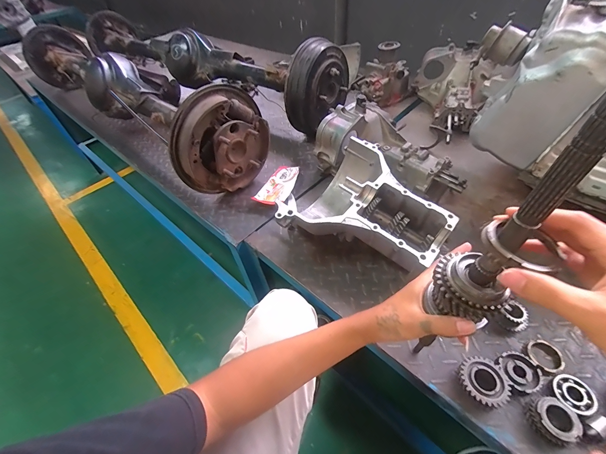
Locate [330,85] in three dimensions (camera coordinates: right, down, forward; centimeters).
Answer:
(8.7, -44.1, 85.5)

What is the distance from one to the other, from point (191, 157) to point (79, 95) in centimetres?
160.3

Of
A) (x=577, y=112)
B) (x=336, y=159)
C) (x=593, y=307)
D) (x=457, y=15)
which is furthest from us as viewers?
(x=457, y=15)

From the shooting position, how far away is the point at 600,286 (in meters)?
0.206

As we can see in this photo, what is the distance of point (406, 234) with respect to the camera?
556mm

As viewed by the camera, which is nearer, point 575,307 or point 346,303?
point 575,307

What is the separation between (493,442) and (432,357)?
0.407ft

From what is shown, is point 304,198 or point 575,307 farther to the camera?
point 304,198

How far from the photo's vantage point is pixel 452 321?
12.21 inches

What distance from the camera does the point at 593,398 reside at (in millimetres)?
398

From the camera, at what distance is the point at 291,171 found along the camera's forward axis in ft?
2.606

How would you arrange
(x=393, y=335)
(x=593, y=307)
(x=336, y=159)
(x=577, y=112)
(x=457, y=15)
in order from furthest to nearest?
(x=457, y=15) → (x=336, y=159) → (x=577, y=112) → (x=393, y=335) → (x=593, y=307)

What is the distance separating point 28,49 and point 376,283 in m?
2.634

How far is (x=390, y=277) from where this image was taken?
55.0cm

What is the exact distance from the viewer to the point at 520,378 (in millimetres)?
419

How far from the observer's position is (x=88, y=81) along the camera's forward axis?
1.038 metres

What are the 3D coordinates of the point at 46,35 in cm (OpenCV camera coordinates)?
(-154.5, -115.4, 166.0)

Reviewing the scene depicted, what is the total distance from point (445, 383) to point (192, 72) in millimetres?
1349

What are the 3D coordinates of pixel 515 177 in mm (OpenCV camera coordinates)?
(549, -129, 709)

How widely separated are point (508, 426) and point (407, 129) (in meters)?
0.792

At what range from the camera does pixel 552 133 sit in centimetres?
48.6

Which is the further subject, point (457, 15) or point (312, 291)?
point (457, 15)

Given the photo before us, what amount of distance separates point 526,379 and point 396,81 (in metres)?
0.957
